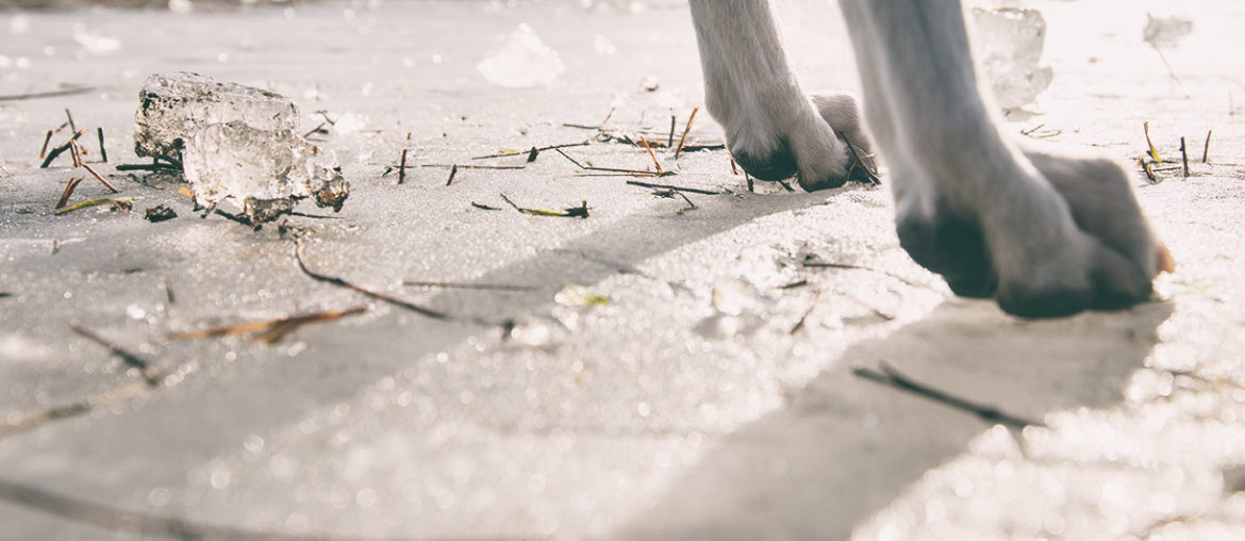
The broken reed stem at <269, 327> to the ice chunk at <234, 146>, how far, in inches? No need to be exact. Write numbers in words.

Five inches.

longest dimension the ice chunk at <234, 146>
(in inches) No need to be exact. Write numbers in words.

Three inches.

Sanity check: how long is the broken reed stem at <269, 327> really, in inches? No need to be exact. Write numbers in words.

Two inches.

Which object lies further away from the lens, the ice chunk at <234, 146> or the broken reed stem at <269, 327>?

The ice chunk.

